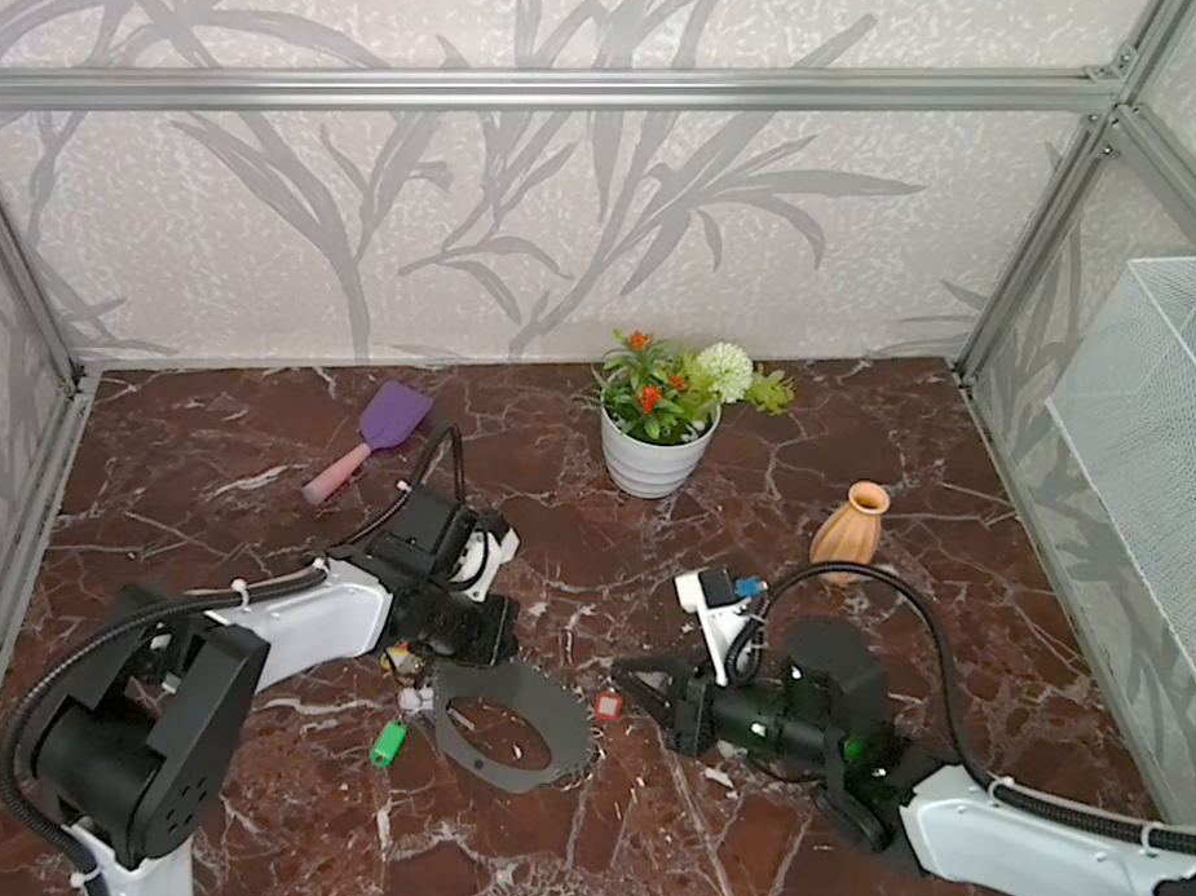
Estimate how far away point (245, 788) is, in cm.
88.8
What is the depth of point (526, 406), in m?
1.189
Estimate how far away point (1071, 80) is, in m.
0.956
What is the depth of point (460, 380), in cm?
122.0
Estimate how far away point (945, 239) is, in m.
1.133
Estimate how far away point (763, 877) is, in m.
0.836
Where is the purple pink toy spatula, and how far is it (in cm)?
(395, 411), 116.3 cm
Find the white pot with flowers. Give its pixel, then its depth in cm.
(661, 413), 99.4 cm
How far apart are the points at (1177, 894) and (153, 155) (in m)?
1.049
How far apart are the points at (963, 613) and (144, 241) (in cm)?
100.9
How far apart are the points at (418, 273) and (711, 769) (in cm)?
65.1
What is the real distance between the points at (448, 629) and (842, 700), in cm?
32.5
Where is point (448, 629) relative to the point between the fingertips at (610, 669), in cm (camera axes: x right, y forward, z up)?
-14.1, -0.2, 3.5
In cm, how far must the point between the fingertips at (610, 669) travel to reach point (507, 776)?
16.0
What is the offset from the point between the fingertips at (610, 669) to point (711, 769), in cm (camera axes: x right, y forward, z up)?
10.4, 6.7, -11.0
